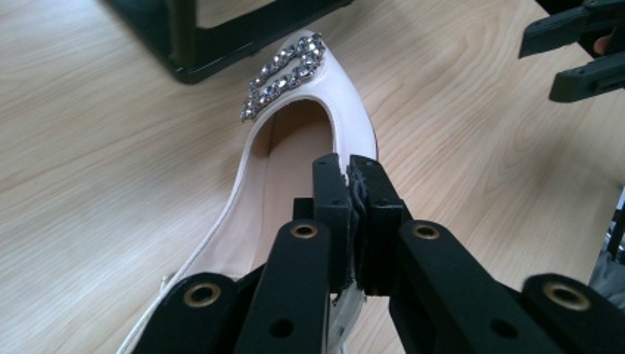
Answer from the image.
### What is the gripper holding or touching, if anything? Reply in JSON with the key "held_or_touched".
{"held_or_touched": "shoe"}

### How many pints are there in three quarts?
There are six pints in three quarts.

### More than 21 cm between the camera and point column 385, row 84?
Yep

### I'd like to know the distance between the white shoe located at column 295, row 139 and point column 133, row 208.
Approximately 10.9 cm

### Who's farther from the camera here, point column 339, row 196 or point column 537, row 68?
Point column 537, row 68

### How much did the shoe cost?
Can't tell from the photo.

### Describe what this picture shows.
A robot gripper with black jaws is over a pale flat shoe with a sparkly buckle, on a light wood-grain surface with other black equipment nearby.

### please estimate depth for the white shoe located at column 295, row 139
Approximately 18.6 cm

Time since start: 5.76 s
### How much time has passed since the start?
5.76 s

